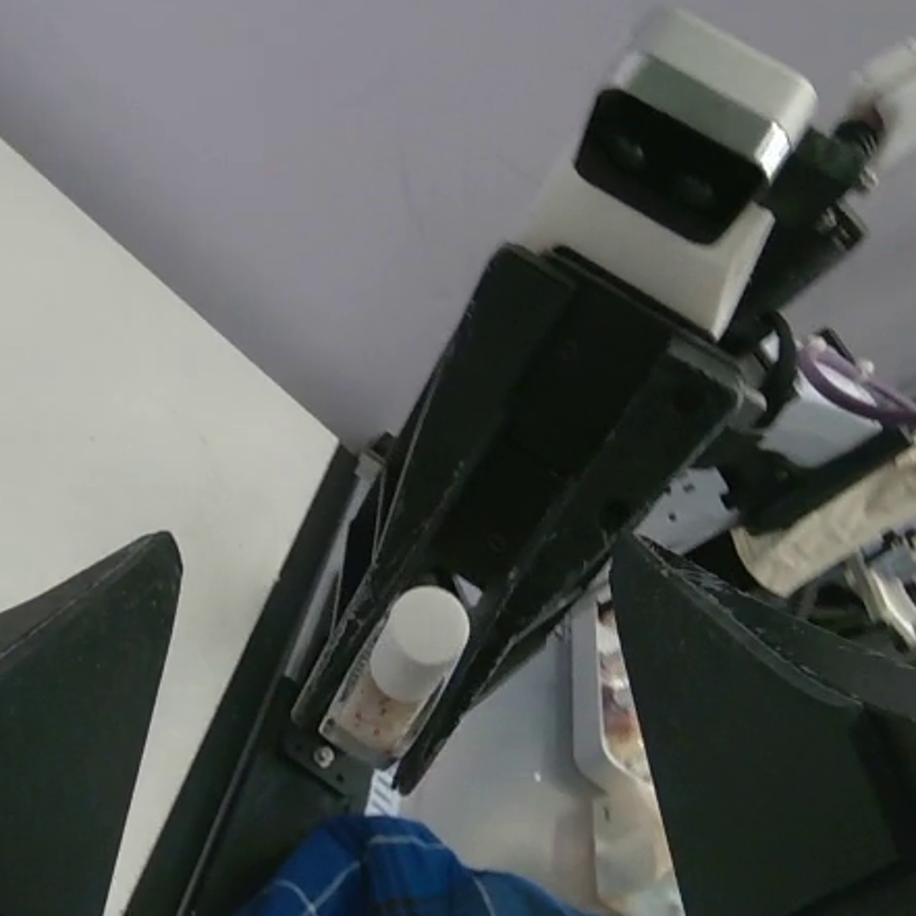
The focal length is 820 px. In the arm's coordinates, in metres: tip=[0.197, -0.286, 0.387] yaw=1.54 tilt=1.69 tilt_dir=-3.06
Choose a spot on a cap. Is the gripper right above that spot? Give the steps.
Cap: at (418, 642)
Going straight down, the gripper lands: left of the picture
Gap right in the picture ≈ 0.016 m
Gap up in the picture ≈ -0.007 m
Picture right, in the arm's axes = (cos(yaw), sin(yaw)) = (cos(1.54), sin(1.54)) = (0.031, 1.000)
Picture up, in the arm's axes = (-sin(yaw), cos(yaw)) = (-1.000, 0.031)
Move = gap right × picture right + gap up × picture up = 0.016 × (0.031, 1.000) + (-0.007) × (-1.000, 0.031) = (0.007, 0.016) m
Goal = tip + move = (0.197, -0.286) + (0.007, 0.016) = (0.204, -0.270) m
Length of the move = √(0.007² + 0.016²) = 0.017 m
Lined up (within 0.02 m)? 0.017 < 0.02, so yes
